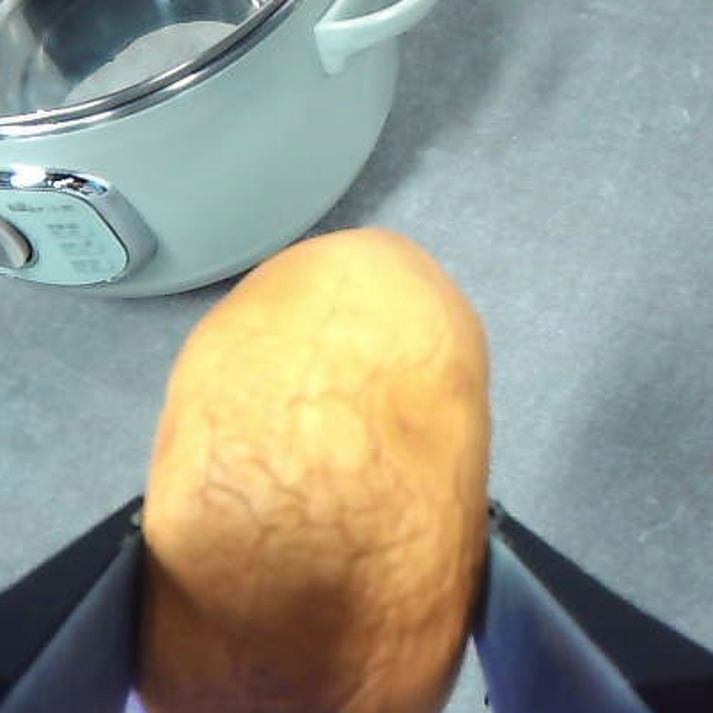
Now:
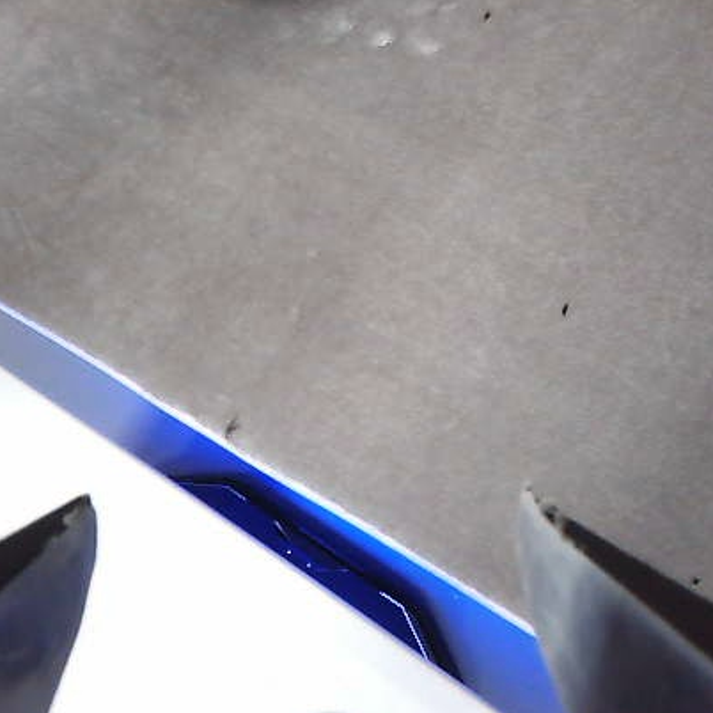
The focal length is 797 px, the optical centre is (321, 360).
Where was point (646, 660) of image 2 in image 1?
on the gripper
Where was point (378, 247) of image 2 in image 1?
hidden
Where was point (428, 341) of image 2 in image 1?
out of view
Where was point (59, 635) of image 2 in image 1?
on the gripper
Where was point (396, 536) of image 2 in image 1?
out of view
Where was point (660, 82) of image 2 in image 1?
[567, 405]
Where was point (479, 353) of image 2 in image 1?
out of view
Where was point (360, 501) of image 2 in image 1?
out of view
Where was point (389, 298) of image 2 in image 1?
hidden
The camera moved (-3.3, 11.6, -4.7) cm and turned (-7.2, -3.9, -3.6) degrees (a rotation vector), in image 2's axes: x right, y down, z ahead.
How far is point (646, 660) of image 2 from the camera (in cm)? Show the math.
Same point in image 1: it moves with the camera, so can't triangulate
Depth ~ 9.4 cm
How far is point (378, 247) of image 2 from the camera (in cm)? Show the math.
Same point in image 1: hidden, so can't triangulate
Depth ~ 38.4 cm
